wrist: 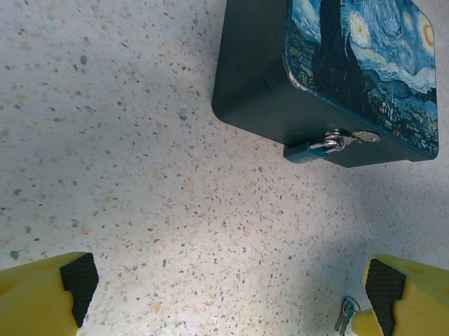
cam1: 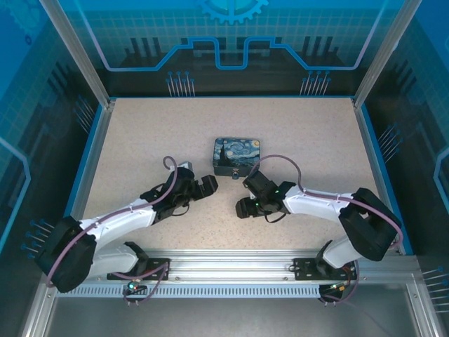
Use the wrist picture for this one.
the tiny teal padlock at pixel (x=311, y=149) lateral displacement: Right: 6.2 centimeters
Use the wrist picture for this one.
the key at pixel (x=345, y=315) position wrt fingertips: Right: 10.6 centimeters, down: 15.6 centimeters, forward: 9.1 centimeters
